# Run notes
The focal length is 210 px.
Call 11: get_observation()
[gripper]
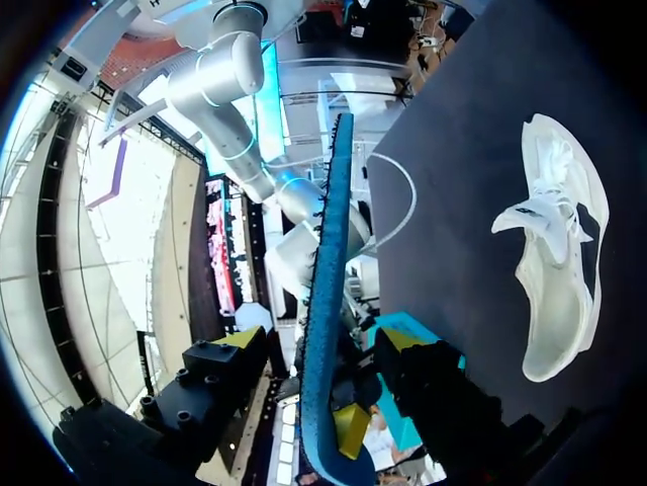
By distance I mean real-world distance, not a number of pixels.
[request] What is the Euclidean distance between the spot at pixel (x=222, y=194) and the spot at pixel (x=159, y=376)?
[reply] About 18.8 feet
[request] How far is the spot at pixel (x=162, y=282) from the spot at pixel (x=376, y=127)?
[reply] About 18.4 feet
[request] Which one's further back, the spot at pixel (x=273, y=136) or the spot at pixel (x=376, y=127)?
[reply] The spot at pixel (x=376, y=127)
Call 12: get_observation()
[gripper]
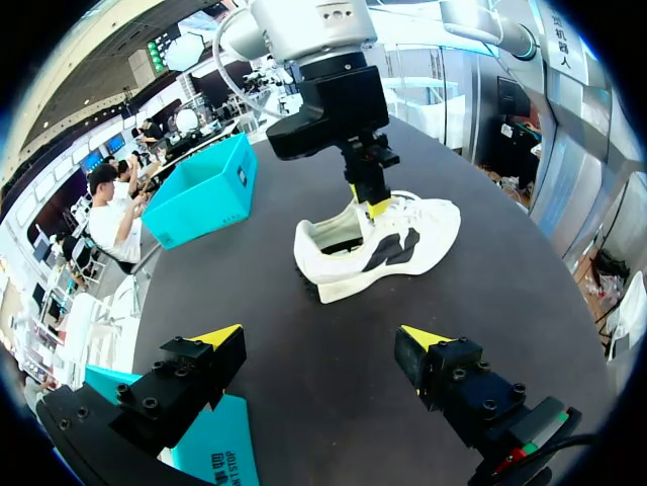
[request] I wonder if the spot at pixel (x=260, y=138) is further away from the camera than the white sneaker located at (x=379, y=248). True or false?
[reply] True
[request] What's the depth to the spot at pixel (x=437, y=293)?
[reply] About 0.9 feet
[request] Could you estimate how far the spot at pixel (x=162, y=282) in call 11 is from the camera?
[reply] About 14.1 feet
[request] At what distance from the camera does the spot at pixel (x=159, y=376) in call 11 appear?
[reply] About 11.9 feet
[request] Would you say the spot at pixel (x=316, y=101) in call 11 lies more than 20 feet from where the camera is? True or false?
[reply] False
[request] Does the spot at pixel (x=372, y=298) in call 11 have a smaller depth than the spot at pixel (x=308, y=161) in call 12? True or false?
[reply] False
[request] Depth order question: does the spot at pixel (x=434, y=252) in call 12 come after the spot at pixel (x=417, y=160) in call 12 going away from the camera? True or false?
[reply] False
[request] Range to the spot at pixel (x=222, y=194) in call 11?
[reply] About 20.0 feet
